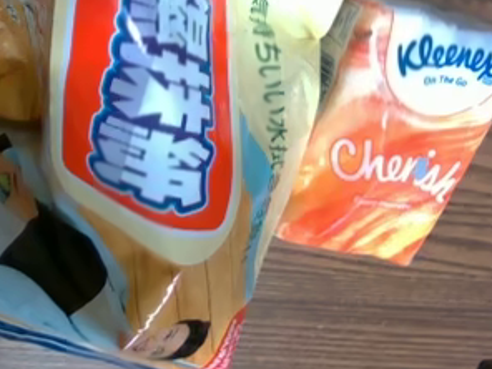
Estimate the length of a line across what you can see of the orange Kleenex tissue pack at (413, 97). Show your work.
Real span ~ 7.2 cm
Opposite edges: (374, 255), (436, 10)
Span in the image = sqrt((436 - 374)**2 + (255 - 10)**2) = 253 px
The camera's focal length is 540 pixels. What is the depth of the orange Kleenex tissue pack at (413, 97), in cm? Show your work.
Depth = focal length * real span / span in the image = 540 * 7.2 / 253 = 15.4 cm
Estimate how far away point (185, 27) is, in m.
0.104
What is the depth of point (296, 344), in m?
0.225
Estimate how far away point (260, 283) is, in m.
0.205
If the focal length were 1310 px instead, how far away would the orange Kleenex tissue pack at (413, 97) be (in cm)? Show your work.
Depth = focal length * real span / span in the image = 1310 * 7.2 / 253 = 37.3 cm
